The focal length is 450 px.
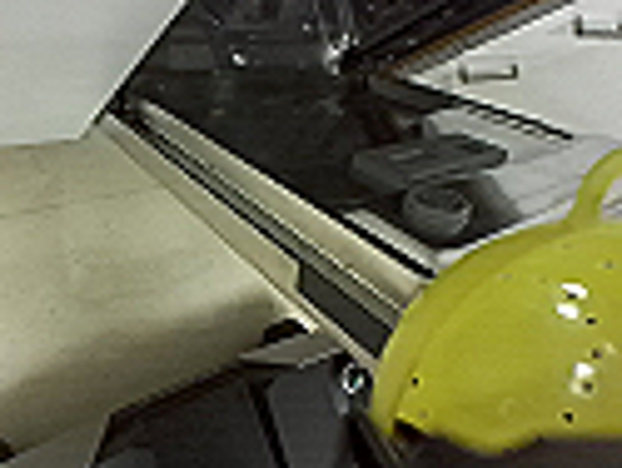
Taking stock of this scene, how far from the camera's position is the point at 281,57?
95.3cm

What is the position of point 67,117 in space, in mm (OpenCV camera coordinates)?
(-351, -169, 633)

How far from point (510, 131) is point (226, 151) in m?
0.474

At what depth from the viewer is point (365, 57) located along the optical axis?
0.971 metres

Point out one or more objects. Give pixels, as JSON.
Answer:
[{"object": "lowered dishwasher door", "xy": [420, 166]}]

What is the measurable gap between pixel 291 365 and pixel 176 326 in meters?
0.289

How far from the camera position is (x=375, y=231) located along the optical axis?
1.142 ft

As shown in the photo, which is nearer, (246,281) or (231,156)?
(231,156)

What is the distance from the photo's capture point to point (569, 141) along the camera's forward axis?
2.187 ft

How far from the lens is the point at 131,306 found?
2.844ft

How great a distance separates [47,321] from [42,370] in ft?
0.281

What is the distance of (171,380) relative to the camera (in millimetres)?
898

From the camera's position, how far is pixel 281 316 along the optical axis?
109.0 cm

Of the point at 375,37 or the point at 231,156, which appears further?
the point at 375,37

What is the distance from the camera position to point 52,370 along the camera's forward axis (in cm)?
77.4

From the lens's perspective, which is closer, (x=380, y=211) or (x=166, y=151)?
(x=380, y=211)

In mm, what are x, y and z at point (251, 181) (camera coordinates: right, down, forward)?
(-58, -51, 433)

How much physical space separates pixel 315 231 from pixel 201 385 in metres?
0.471
